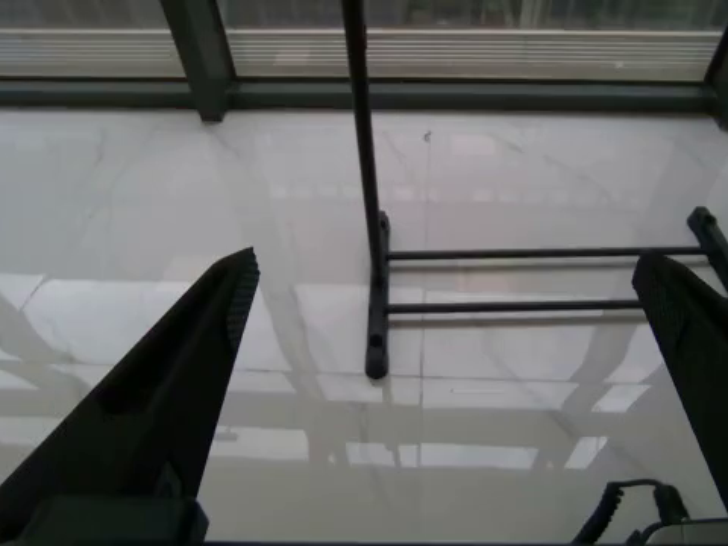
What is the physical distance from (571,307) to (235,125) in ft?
3.571

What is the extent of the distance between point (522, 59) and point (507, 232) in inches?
25.32

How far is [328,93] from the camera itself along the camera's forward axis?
149.5 centimetres

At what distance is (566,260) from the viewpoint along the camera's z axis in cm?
103.9

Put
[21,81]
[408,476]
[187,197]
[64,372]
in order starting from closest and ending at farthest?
[408,476]
[64,372]
[187,197]
[21,81]

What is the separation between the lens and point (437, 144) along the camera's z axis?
136.0 cm

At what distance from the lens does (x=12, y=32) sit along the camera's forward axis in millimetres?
1547

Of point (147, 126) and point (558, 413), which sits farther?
point (147, 126)

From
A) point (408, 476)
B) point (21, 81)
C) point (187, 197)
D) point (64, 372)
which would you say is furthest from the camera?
point (21, 81)

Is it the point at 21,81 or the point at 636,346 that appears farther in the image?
the point at 21,81

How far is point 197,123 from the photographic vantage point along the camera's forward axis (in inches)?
59.64

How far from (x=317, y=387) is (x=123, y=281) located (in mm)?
518

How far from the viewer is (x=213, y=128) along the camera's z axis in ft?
4.912

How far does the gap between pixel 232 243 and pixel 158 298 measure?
196 millimetres

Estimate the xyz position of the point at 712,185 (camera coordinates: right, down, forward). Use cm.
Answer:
(87.7, -22.0, 117.2)

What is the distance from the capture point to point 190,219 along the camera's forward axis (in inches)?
48.23

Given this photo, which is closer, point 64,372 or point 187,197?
point 64,372

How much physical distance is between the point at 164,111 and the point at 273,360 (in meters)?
1.025

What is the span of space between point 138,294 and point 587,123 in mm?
1255

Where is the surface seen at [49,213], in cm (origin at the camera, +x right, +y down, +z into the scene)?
(-77.5, -14.8, 127.6)

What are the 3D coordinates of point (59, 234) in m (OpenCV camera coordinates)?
(-0.717, -0.091, 1.219)

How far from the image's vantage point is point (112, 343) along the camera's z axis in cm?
98.8

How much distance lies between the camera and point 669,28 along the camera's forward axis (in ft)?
4.322
